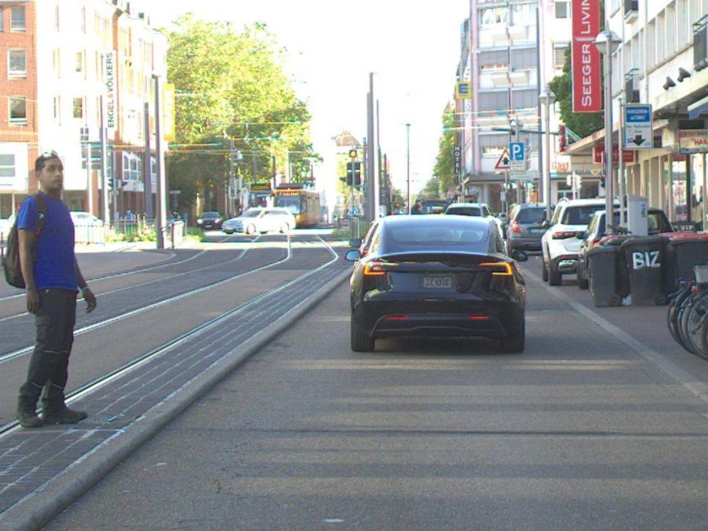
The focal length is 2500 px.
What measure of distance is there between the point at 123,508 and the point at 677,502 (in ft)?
9.76

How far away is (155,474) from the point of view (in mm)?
14692

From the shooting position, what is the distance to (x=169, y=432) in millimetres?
16705

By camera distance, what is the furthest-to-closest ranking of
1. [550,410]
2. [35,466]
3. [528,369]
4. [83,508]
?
[528,369] > [550,410] > [35,466] > [83,508]

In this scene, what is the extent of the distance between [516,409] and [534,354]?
6389 millimetres

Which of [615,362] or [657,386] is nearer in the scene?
[657,386]

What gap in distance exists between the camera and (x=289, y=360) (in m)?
25.5

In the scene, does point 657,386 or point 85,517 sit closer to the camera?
point 85,517

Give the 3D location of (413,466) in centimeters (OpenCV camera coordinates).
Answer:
(36, 121, 1522)

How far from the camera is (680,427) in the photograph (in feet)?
58.7

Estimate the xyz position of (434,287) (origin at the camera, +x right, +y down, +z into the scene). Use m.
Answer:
(0.81, 0.22, 25.07)

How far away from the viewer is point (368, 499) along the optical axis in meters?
13.5

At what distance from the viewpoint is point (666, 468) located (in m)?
14.9

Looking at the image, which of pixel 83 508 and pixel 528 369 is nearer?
pixel 83 508

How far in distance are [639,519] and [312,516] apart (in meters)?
1.67

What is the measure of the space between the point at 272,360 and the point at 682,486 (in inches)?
453

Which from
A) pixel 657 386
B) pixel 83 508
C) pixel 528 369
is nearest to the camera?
pixel 83 508

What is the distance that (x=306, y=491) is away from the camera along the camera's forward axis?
13899mm

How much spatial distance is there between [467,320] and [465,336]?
8.4 inches

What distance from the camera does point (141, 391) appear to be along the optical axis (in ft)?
67.2

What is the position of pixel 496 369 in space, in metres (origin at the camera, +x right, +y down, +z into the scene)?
(1.38, 1.00, 24.21)

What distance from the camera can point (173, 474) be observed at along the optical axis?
14.8 m

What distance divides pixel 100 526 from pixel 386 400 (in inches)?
325
